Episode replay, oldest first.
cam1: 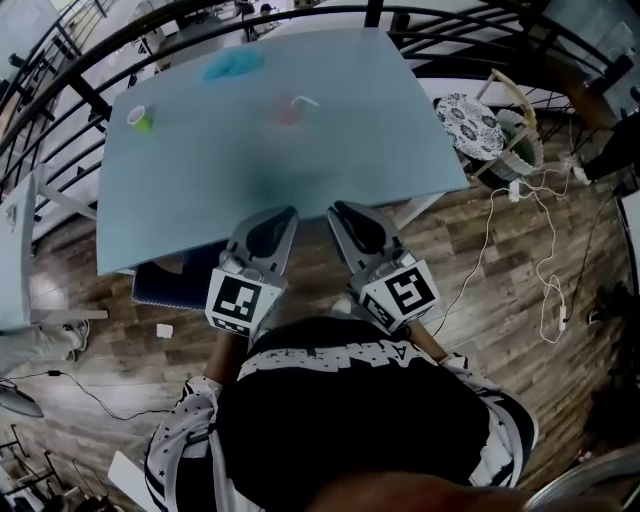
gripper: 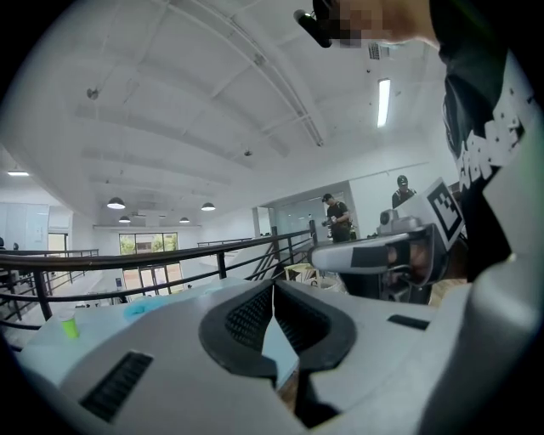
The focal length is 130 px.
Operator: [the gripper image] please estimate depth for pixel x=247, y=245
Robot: Roughly 149 centimetres
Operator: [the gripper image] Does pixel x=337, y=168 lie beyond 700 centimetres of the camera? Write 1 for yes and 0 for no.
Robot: 0
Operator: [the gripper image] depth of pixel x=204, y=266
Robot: Roughly 689 centimetres
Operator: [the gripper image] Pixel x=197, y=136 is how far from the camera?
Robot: Roughly 302 centimetres
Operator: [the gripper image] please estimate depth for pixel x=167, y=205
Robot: Roughly 595 centimetres
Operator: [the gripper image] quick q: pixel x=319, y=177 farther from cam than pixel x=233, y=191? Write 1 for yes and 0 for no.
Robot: 0
